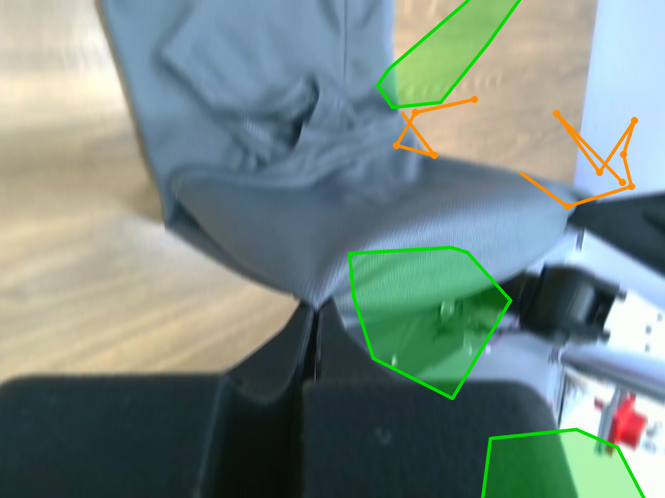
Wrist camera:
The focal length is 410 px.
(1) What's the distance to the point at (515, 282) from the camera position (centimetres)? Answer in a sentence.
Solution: The point at (515, 282) sits about 48.8 cm away.
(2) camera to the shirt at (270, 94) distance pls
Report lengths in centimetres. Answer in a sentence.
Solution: It's 28.3 cm away.
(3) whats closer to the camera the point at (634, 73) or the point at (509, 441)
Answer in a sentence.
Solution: The point at (509, 441) is closest.
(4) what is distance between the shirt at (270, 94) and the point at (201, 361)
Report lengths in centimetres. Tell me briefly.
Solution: Looks like 20.1 cm.
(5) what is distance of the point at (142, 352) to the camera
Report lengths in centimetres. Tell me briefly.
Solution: 27.3 cm, roughly.
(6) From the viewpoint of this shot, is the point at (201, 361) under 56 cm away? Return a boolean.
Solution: True
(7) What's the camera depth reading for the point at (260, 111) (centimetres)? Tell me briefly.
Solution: Roughly 27.8 cm.
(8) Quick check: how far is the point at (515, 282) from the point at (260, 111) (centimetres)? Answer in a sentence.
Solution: It's about 36.6 cm.
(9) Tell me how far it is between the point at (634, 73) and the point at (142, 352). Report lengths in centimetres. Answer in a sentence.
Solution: My estimate is 72.1 cm.
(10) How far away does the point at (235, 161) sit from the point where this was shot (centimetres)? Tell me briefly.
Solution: Roughly 27.5 cm.
